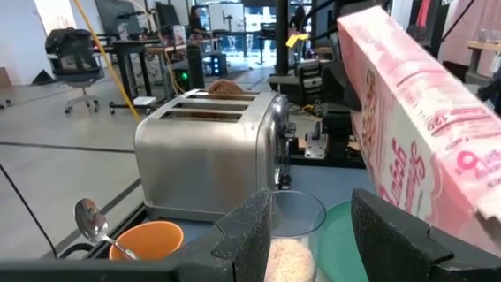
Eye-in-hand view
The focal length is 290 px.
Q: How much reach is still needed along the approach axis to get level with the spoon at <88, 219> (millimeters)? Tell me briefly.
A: Approximately 169 millimeters.
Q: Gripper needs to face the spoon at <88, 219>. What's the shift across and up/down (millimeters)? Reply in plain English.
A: 224 millimeters to the left and 114 millimeters down to line up with the spoon at <88, 219>.
